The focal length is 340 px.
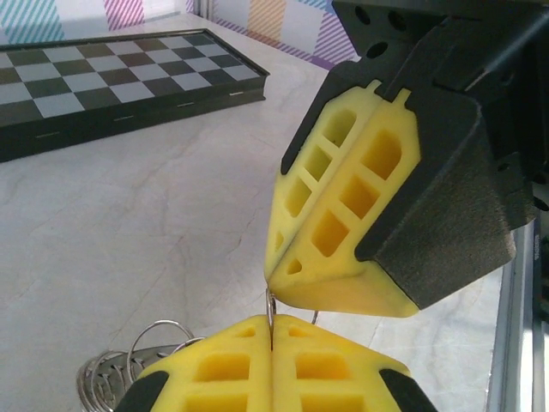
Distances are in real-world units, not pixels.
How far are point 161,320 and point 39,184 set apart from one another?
19.6 centimetres

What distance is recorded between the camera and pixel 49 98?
1.188 feet

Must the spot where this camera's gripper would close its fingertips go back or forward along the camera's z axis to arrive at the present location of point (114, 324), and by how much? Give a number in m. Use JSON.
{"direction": "forward", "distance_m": 0.154}

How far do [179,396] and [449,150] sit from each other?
0.066m

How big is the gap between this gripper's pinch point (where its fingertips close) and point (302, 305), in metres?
0.014

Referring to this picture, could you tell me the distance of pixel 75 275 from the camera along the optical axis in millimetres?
269

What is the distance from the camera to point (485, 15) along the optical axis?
67 millimetres

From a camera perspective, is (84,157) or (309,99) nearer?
(84,157)

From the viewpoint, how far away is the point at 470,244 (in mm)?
81

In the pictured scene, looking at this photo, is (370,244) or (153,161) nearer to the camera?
(370,244)

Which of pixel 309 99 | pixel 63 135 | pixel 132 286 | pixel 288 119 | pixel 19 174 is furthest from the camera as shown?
pixel 309 99

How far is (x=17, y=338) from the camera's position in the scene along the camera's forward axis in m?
0.230

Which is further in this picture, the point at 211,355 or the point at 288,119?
the point at 288,119

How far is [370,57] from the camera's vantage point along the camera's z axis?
0.094 m

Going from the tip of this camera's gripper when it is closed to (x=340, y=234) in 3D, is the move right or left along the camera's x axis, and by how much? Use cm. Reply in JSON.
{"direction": "right", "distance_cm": 1.8}

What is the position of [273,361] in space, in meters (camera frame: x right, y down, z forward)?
(0.001, 0.031, 0.067)

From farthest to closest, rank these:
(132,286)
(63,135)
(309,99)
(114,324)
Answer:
(309,99)
(63,135)
(132,286)
(114,324)

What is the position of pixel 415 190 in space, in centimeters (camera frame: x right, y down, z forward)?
(2.9, -0.3, 6.7)

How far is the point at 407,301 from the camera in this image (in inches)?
3.39

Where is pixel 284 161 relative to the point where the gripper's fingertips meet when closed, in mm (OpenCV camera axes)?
(4, -50, 15)

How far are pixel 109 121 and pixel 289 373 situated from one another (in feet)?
1.284

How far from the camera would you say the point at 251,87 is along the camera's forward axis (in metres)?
0.485

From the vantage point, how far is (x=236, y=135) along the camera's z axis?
0.443 m

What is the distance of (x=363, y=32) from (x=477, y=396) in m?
0.280

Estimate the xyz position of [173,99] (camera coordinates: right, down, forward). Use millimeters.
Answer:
(-119, -134, 416)

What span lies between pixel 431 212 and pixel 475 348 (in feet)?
0.926
